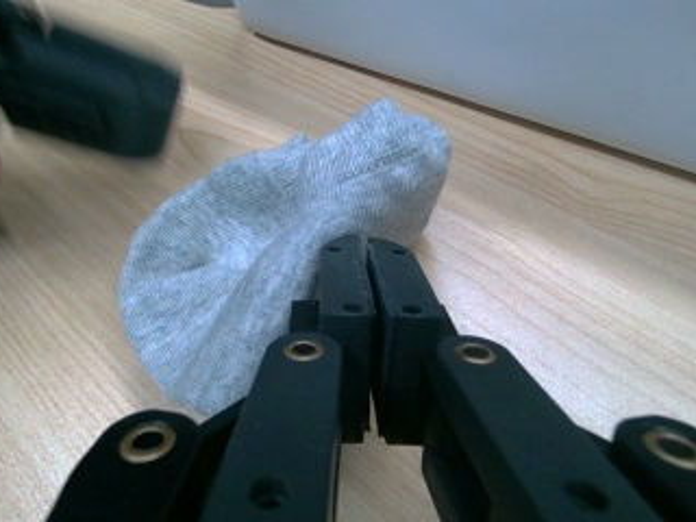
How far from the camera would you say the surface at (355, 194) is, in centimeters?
Close to 9.1 cm.
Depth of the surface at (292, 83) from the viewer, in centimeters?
That's 20.2 cm.
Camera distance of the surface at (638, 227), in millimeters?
143 mm, roughly.
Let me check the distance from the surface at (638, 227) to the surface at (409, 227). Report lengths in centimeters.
8.1 cm
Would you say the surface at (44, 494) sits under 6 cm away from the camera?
no
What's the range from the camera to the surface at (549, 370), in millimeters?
Roughly 121 mm from the viewpoint.
